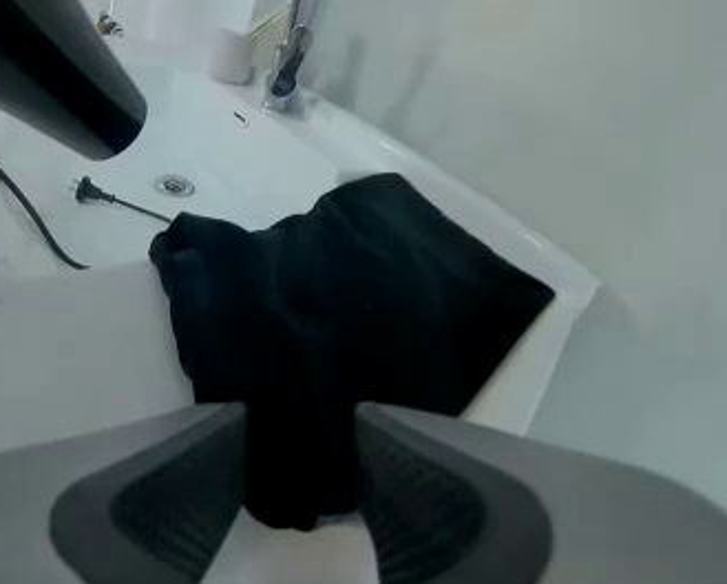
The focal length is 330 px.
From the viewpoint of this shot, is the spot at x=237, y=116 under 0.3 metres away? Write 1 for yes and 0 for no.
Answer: 0
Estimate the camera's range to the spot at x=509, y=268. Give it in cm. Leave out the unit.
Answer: 33
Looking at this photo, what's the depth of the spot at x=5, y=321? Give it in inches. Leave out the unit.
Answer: 4
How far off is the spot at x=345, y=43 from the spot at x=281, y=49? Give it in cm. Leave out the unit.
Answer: 28
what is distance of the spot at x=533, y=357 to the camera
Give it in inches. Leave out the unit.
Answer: 10
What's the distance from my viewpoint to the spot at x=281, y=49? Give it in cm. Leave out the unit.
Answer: 38
